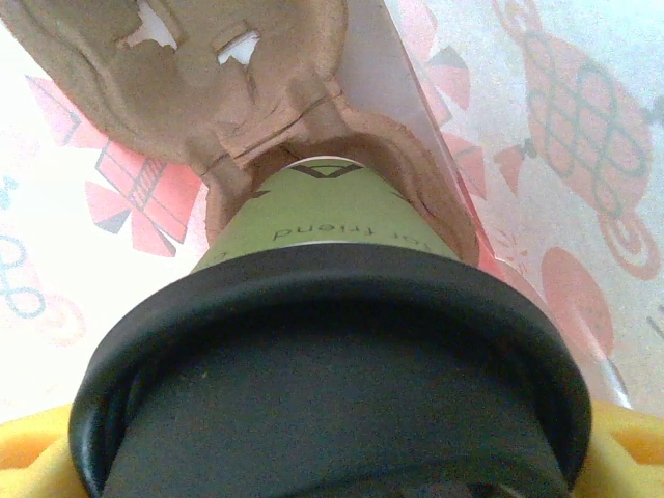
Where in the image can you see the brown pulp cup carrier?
[208, 83]

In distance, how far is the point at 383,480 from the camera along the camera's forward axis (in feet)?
0.16

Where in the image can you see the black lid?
[332,362]

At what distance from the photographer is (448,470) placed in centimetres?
5.2

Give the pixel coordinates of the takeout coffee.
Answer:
[332,223]
